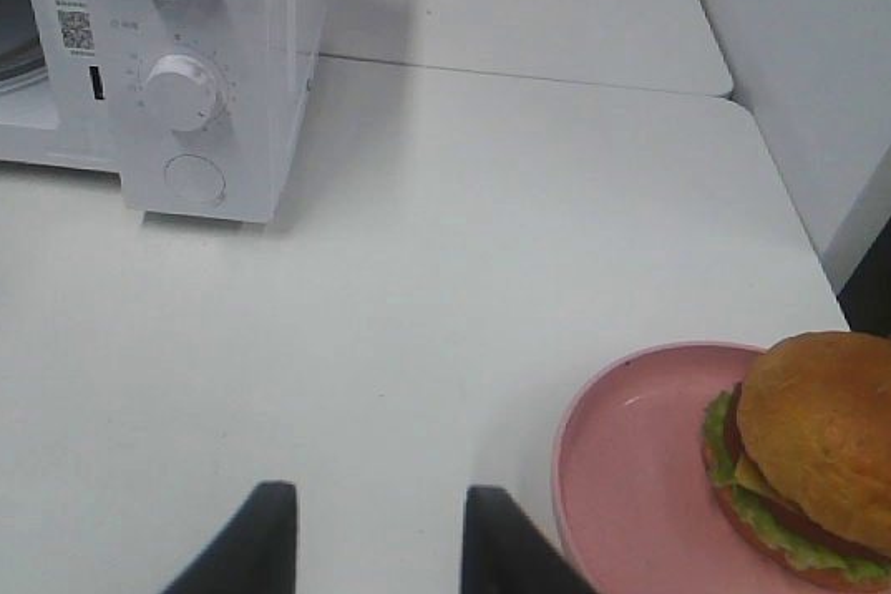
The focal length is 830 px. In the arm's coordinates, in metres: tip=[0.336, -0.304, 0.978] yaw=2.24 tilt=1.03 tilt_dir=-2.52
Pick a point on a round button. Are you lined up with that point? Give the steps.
Round button: pixel (193, 175)
Spot straight below the gripper: below the picture
Error right in the picture ~ -0.082 m
Error up in the picture ~ 0.288 m
Picture right, in the arm's axes = (cos(yaw), sin(yaw)) = (cos(2.24), sin(2.24)) = (-0.620, 0.784)
Picture up, in the arm's axes = (-sin(yaw), cos(yaw)) = (-0.784, -0.620)
Move = error right * picture right + error up * picture up = -0.082 * (-0.620, 0.784) + 0.288 * (-0.784, -0.620) = (-0.175, -0.243) m
Target = tip + move = (0.336, -0.304) + (-0.175, -0.243) = (0.161, -0.547) m
Distance to move = sqrt((-0.175)**2 + (-0.243)**2) = 0.299 m
Lined up (within 0.02 m)? 0.299 >= 0.02, so no
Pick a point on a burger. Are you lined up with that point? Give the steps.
Burger: pixel (812, 440)
Spot straight below the gripper: below the picture
Error right in the picture ~ 0.170 m
Error up in the picture ~ 0.105 m
Picture right, in the arm's axes = (cos(yaw), sin(yaw)) = (cos(2.24), sin(2.24)) = (-0.620, 0.784)
Picture up, in the arm's axes = (-sin(yaw), cos(yaw)) = (-0.784, -0.620)
Move = error right * picture right + error up * picture up = 0.170 * (-0.620, 0.784) + 0.105 * (-0.784, -0.620) = (-0.188, 0.068) m
Target = tip + move = (0.336, -0.304) + (-0.188, 0.068) = (0.148, -0.236) m
Distance to move = sqrt((-0.188)**2 + 0.068**2) = 0.200 m
Lined up (within 0.02 m)? 0.200 >= 0.02, so no
